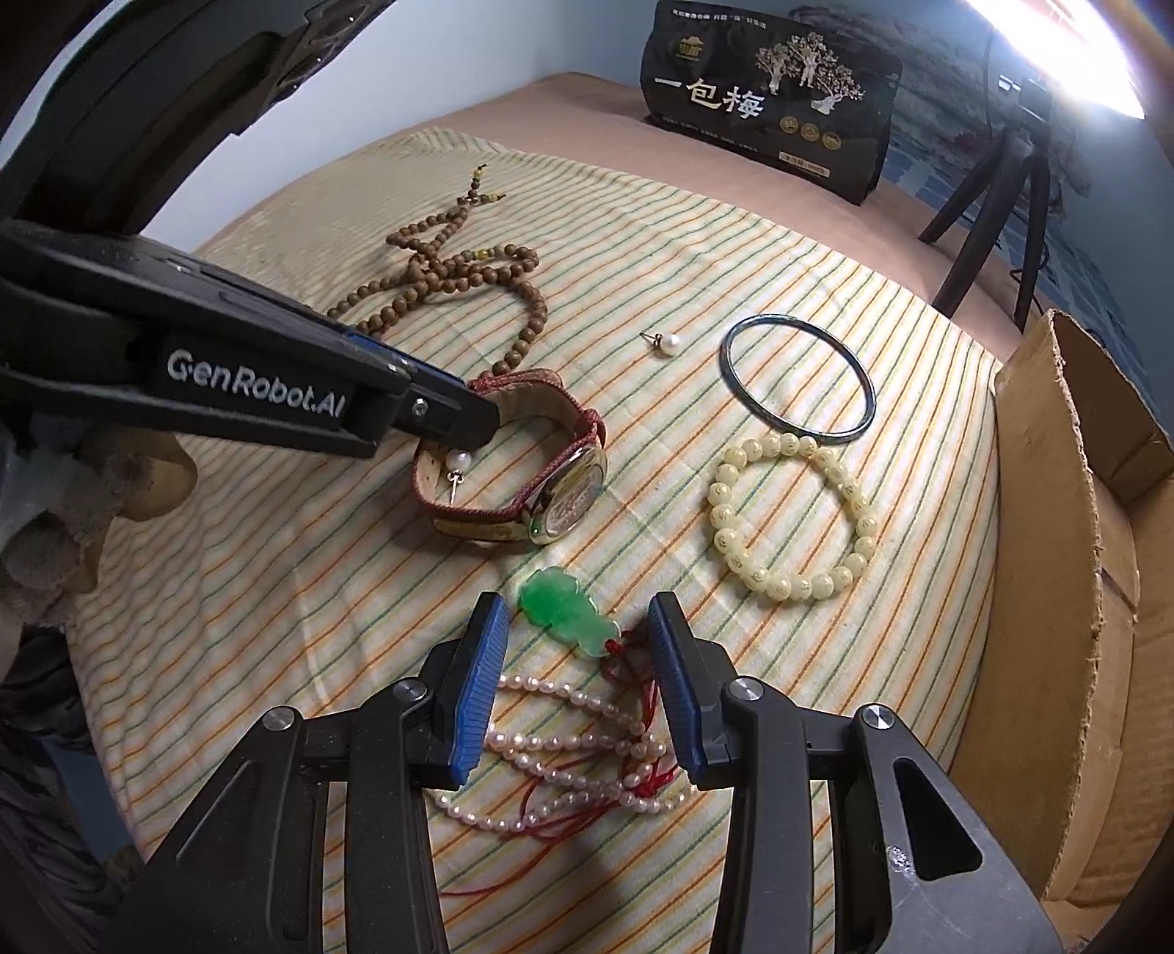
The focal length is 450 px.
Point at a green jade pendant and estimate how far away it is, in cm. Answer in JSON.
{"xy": [552, 601], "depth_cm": 12.3}
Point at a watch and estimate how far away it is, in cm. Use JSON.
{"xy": [569, 485], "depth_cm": 12.5}
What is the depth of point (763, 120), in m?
0.26
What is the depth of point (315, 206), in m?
0.27
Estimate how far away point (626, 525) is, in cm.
13.5
